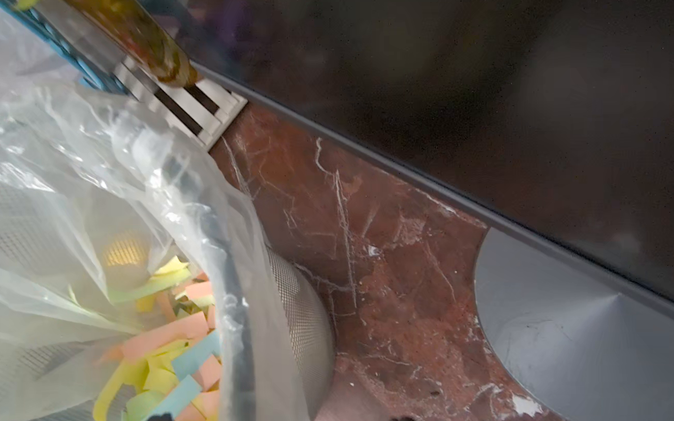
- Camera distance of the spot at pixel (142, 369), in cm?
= 28.3
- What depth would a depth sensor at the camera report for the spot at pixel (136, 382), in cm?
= 28.1
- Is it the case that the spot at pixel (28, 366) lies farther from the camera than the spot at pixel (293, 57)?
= yes
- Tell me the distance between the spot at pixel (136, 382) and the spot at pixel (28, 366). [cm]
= 9.2
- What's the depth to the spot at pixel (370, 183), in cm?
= 38.3
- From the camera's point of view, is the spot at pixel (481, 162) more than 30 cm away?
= no
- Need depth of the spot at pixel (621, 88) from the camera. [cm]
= 7.6
